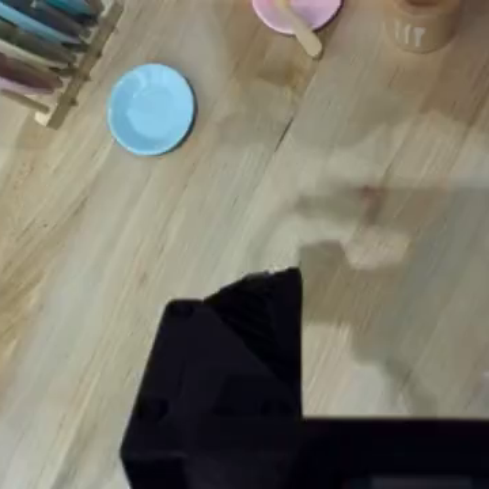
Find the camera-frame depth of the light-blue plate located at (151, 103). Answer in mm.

I'd say 431 millimetres.

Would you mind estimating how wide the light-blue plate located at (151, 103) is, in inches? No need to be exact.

Best guess: 3 inches.

